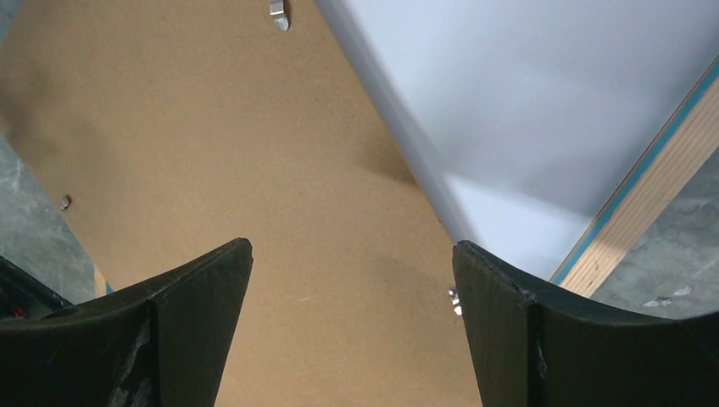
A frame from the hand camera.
what is distance of the brown backing board at x=191, y=116 to the camera
Tell me briefly.
Roughly 229 millimeters.
left/right distance from the fingertips to the brown backing board at x=191, y=116
Tell me briefly.
104 millimeters to the left or so.
